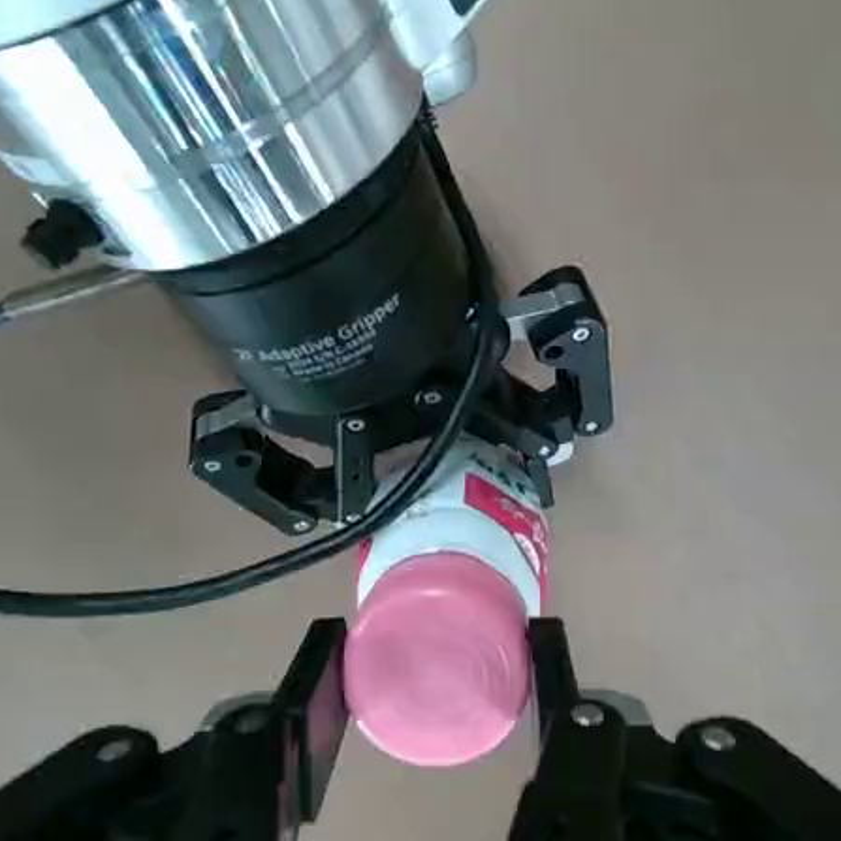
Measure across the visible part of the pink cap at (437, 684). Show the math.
Actual size: about 4.1 cm
Edges: (437, 554), (437, 764)
Size in pixels = 764 - 554 = 210 px
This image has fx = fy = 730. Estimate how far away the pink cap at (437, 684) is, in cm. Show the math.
Distance from the camera = focal length * actual size / size in pixels = 730 * 4.1 / 210 = 14.3 cm
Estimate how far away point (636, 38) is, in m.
0.333
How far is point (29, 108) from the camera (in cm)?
11.7
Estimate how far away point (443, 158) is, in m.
0.190
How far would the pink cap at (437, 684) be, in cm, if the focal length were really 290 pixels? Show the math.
Distance from the camera = focal length * actual size / size in pixels = 290 * 4.1 / 210 = 5.7 cm
